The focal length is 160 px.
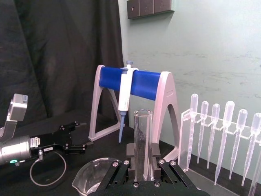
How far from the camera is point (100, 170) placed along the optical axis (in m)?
0.335

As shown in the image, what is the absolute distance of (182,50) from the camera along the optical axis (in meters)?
0.735

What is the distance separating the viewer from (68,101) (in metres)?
0.862

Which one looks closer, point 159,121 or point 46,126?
point 159,121

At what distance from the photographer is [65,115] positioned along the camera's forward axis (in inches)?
32.30

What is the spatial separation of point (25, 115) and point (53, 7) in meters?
0.503

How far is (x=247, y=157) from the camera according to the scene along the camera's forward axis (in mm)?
305

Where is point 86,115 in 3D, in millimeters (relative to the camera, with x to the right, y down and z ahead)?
(-227, 87, 837)

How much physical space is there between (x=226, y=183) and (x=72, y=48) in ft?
2.677

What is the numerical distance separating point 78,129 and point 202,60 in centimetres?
60.9

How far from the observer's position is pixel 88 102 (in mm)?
927

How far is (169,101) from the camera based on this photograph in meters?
0.393

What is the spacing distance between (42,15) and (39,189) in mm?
673

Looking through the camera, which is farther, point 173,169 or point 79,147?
point 79,147

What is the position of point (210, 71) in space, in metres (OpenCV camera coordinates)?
(0.339, -0.113, 0.677)

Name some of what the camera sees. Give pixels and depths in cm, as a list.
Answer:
- tube [143,130]: 14.1 cm

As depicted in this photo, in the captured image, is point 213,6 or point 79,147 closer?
point 79,147

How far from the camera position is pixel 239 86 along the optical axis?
24.41 inches
